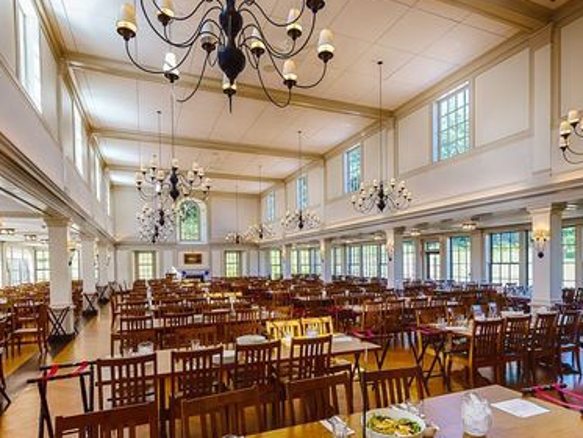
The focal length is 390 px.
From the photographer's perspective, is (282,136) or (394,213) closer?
(394,213)

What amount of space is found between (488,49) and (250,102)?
5.67 m

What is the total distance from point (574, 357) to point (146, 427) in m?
5.96

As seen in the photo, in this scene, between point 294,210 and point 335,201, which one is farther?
point 294,210

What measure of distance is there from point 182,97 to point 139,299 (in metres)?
4.97

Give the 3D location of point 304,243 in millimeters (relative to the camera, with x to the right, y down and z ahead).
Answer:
(604, 1351, 17996)

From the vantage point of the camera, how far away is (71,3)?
6739 mm

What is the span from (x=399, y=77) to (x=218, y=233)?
14648 mm

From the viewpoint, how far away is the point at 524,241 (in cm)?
1174

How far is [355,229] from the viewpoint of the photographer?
13108 millimetres

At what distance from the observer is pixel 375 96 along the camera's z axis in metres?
10.9

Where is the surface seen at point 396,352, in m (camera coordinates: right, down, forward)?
(1.97, 2.57, 6.92)

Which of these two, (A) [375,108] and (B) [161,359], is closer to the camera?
(B) [161,359]

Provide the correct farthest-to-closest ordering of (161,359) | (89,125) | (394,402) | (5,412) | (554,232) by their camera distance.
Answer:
(89,125), (554,232), (5,412), (161,359), (394,402)

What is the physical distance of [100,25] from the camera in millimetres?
7274

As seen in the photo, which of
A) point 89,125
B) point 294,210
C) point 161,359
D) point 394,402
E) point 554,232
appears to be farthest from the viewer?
point 294,210

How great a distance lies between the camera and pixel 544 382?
16.1ft

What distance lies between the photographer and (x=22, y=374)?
18.6 ft

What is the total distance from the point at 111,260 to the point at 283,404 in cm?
1814

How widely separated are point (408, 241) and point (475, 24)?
9.39 m

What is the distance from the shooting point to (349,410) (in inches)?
94.5

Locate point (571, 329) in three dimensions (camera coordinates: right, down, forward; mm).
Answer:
(4105, 1667, 5428)

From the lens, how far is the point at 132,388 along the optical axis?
3168 millimetres
